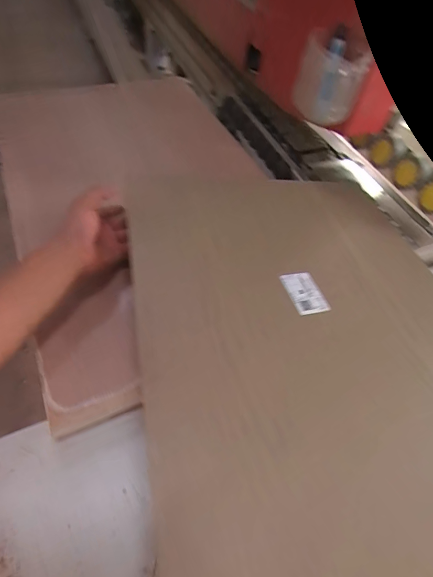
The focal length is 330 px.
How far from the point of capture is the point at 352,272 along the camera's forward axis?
44.2 cm

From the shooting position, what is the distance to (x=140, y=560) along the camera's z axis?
31.4 centimetres

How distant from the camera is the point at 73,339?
40.3 cm

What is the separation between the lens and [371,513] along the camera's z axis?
0.261 m

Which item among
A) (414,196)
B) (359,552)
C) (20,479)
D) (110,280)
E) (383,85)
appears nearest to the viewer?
(359,552)

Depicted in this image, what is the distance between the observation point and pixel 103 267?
0.422 metres

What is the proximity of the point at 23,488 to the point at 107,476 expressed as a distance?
0.083 meters

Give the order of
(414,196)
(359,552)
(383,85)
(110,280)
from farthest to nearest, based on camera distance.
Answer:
(414,196)
(383,85)
(110,280)
(359,552)

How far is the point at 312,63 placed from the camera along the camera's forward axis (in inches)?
19.41

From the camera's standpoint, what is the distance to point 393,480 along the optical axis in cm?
27.8

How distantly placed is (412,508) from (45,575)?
1.080ft

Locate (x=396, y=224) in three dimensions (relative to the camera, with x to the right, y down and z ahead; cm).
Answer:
(30.7, -11.0, 56.0)

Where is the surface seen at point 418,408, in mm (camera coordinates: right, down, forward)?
(195, 117, 318)

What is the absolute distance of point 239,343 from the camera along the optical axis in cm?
34.2

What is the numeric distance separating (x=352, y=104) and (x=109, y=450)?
22.98 inches

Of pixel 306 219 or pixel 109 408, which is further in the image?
pixel 306 219

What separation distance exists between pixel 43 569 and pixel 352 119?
68.4 centimetres

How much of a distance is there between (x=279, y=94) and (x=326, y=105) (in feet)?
1.134

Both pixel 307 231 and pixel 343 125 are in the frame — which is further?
pixel 343 125

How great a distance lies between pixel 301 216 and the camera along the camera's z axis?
494mm

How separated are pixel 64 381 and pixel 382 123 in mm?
628

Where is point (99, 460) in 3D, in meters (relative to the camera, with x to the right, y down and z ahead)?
(-0.128, 0.189, 0.359)

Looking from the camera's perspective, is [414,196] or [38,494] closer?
[38,494]
